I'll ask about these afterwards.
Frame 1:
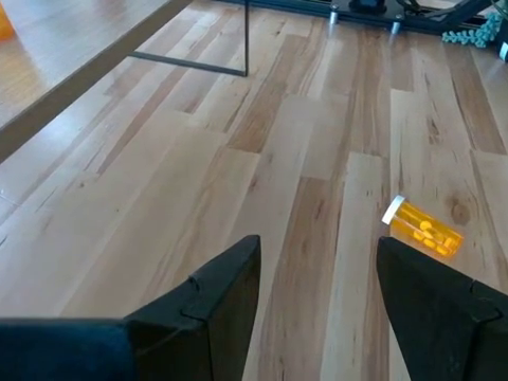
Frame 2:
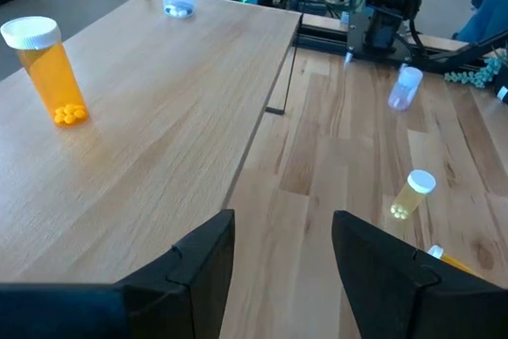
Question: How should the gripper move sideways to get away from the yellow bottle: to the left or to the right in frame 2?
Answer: left

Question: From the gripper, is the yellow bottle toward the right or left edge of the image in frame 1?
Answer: right

